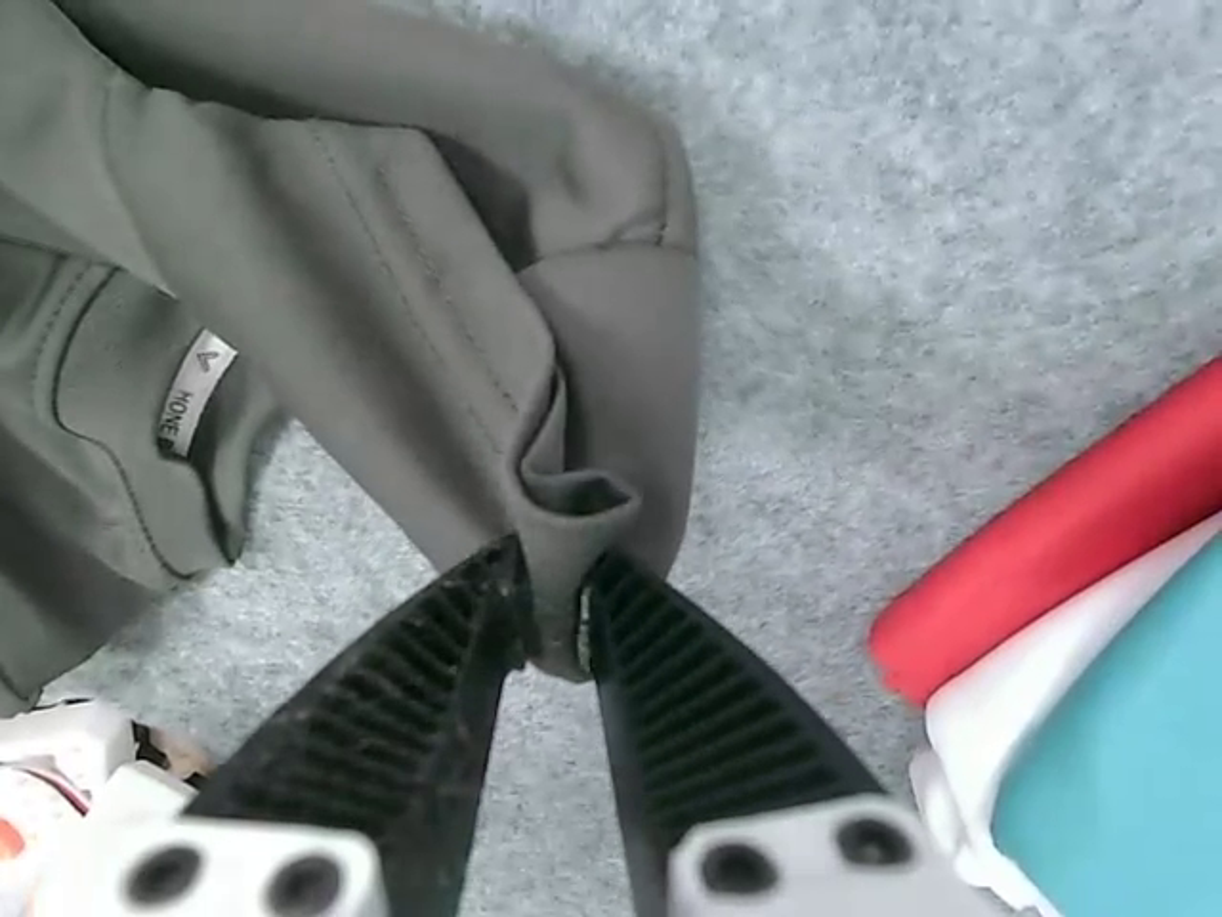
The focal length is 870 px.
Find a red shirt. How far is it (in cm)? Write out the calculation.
Location: (1043, 556)
Edge pixels: (1032, 491), (1097, 582)
Size in the image = √((1097 - 1032)² + (582 - 491)²) = 112 px
True size ≈ 2.2 cm
Distance = focal length · true size / size in the image = 870 · 2.2 / 112 = 17.1 cm
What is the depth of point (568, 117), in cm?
15.4
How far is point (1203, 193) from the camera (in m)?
0.158
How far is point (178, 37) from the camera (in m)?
0.155
